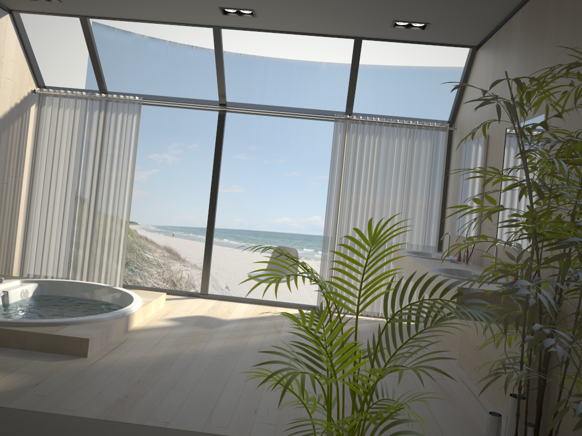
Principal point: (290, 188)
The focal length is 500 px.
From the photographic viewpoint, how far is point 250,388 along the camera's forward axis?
3040 millimetres

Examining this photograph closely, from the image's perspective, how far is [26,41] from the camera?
17.2 feet

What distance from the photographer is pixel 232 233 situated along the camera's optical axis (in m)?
15.6

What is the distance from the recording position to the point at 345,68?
15.7 m

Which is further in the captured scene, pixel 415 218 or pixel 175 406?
pixel 415 218

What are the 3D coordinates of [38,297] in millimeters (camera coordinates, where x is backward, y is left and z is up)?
(-4698, 2359, -1022)

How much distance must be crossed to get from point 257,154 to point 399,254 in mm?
11318

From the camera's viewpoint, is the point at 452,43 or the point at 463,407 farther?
the point at 452,43

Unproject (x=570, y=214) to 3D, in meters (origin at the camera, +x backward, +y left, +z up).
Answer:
(-1.49, -0.83, -0.08)

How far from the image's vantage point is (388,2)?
153 inches

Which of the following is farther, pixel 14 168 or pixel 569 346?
pixel 14 168

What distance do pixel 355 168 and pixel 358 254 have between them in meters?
3.79

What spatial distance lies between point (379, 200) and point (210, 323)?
2.13 meters

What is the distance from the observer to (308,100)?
15.8 m

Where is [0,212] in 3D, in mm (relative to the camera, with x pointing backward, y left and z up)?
(-5145, 2967, -253)

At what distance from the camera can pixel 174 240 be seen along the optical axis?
601 inches

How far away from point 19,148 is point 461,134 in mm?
4594

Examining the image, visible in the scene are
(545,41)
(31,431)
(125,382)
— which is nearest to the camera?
(31,431)

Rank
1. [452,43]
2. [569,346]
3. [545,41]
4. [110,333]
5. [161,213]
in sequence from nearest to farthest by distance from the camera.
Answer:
[569,346] < [545,41] < [110,333] < [452,43] < [161,213]

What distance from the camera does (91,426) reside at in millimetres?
2457

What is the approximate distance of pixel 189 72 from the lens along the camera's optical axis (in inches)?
605

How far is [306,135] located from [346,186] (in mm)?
10595

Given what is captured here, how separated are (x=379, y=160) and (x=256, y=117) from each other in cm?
1088
